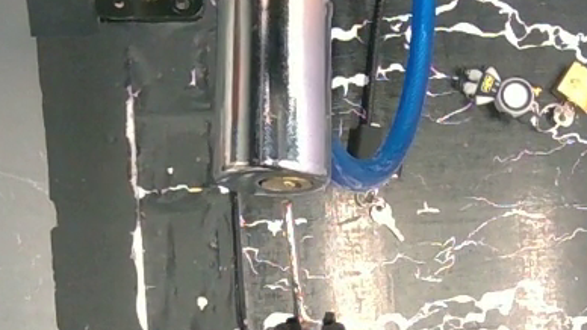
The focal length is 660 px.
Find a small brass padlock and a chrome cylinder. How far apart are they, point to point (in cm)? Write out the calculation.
Small brass padlock: pixel (580, 88), depth ≈ 46.9 cm
Chrome cylinder: pixel (273, 12), depth ≈ 13.1 cm
Offset in the image plane ≈ 20.8 cm
Depth offset = 46.9 − 13.1 = 33.8 cm
Straight-line distance = √(offset in the image plane² + depth offset²) = √(20.8² + 33.8²) = 39.7 cm
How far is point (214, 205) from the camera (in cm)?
44.2
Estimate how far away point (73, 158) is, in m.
0.426
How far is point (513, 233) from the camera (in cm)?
47.5
